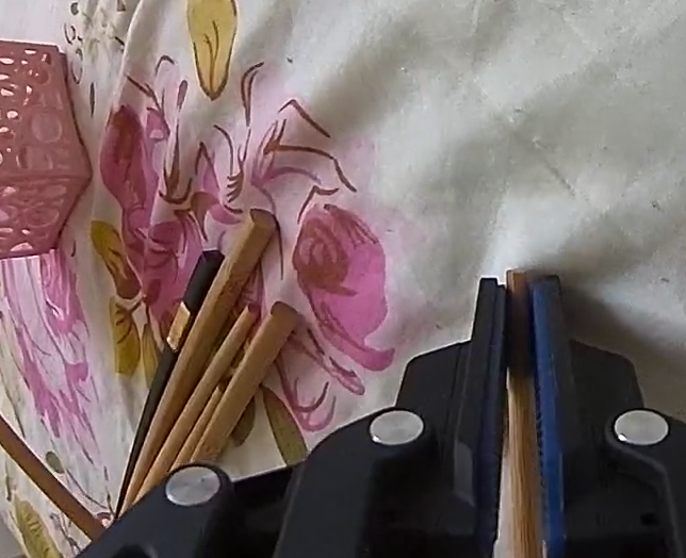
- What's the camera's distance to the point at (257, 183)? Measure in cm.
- Maybe 17.6 cm.
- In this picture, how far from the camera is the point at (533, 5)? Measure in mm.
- Around 112 mm.
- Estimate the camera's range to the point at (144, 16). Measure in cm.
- Looks like 20.7 cm.
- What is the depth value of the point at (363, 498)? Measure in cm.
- I'd say 7.0 cm.
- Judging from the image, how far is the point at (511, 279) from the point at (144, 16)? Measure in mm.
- Straight line: 158 mm.
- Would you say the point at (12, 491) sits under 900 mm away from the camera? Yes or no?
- yes
